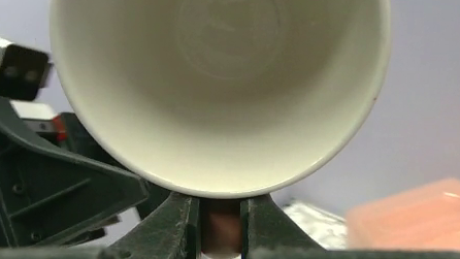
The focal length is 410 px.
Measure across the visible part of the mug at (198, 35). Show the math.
True size ~ 8.1 cm
Edges: (51, 35), (389, 35)
Size in pixels = 389 - 51 = 338 px
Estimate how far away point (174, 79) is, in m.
0.138
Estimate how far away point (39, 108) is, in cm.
31.2
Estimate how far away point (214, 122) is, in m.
0.132
